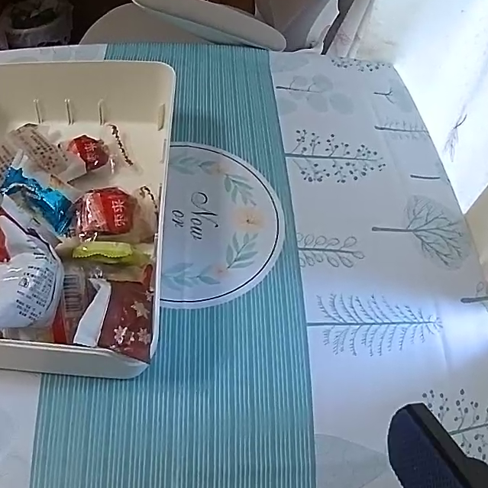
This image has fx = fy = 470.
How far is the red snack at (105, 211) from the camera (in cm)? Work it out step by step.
Real size ≈ 4.9 cm
Edge pixels: (78, 212), (134, 211)
Size in the image = √((134 − 78)² + (212 − 211)²) = 56 px
Depth = focal length × real size ÷ size in the image = 470 × 4.9 ÷ 56 = 41.1 cm
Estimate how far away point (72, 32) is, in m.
1.501
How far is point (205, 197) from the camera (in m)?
0.478
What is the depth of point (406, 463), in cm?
9.9
